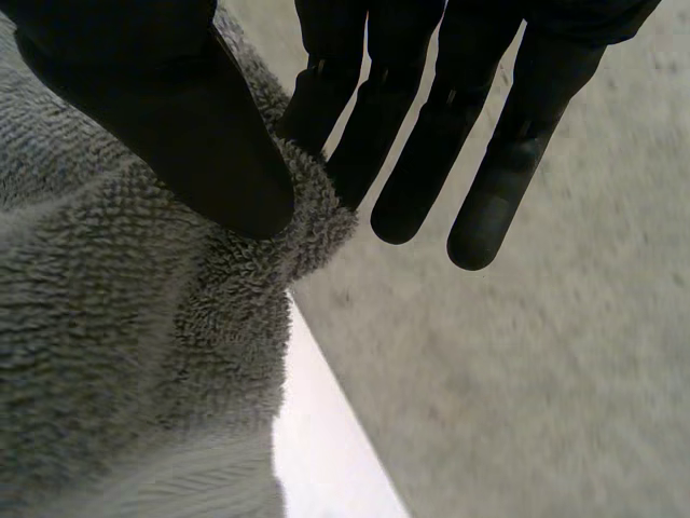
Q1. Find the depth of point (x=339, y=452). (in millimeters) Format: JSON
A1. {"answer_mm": 531}

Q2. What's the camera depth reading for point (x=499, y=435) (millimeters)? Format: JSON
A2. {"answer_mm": 554}

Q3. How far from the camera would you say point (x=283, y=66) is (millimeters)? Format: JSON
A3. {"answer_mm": 687}

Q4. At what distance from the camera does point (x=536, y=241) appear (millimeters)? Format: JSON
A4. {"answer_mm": 540}

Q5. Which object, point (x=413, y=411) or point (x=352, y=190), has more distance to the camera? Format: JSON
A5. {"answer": "point (x=413, y=411)"}

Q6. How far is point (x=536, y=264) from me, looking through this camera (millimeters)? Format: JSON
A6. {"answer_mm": 540}

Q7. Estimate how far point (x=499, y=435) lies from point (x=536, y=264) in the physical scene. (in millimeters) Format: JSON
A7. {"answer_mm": 228}

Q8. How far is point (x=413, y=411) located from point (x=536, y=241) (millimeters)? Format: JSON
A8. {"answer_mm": 286}

